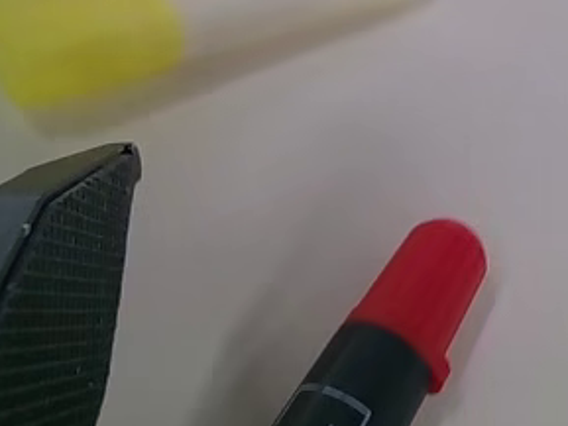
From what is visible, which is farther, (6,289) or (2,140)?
(2,140)

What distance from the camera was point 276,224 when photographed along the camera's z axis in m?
0.155

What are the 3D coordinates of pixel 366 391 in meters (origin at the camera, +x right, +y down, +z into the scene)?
(0.013, 0.028, 0.124)

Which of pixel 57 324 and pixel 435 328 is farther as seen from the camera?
pixel 435 328

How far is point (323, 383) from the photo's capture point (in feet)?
0.409

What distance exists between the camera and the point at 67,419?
7.7 cm

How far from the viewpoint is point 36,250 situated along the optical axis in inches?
2.80

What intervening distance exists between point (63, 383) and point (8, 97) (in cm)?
9.1

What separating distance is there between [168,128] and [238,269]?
3.4cm

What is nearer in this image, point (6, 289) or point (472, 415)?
point (6, 289)

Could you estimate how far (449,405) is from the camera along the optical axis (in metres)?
0.143

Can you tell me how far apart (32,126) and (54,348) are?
3.42 inches

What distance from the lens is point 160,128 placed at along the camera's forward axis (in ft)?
0.520

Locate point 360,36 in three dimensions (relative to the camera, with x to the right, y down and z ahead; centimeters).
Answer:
(1.9, -4.3, 18.6)

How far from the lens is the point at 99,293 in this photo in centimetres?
8.8

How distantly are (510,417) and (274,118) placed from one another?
0.076m

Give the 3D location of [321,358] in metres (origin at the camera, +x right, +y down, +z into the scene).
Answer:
(0.006, 0.024, 0.130)

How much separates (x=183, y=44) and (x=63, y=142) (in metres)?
0.034

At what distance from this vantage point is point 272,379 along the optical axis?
0.141 m

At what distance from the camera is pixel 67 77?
0.153m

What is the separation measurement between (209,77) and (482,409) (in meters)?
0.087
